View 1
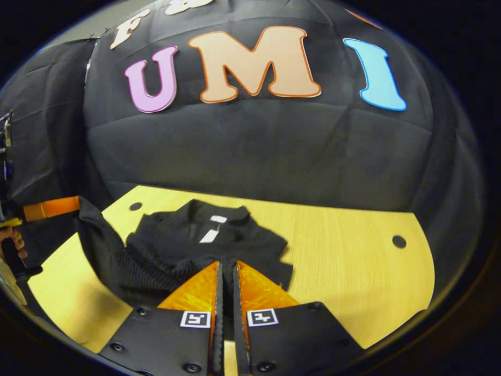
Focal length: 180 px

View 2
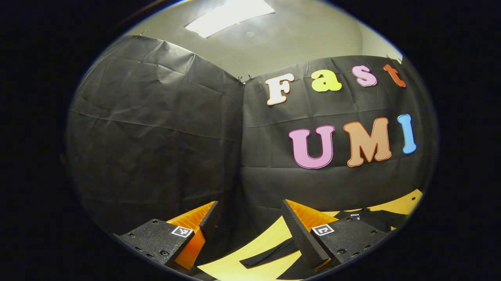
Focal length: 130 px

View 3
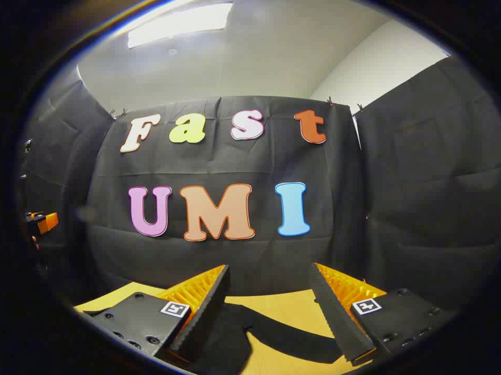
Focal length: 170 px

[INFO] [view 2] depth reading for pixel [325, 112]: 690 millimetres.
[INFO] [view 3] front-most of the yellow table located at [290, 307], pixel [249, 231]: The yellow table located at [290, 307].
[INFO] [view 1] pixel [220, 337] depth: 48 millimetres.
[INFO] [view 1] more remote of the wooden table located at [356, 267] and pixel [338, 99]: Pixel [338, 99].
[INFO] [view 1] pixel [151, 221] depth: 434 millimetres.
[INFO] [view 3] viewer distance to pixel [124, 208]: 823 millimetres.
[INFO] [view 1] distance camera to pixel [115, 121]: 568 millimetres.
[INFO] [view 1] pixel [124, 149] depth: 620 millimetres.
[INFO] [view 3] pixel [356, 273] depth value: 743 millimetres.
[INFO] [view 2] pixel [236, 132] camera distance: 988 millimetres.
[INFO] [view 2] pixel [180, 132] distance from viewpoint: 539 millimetres.
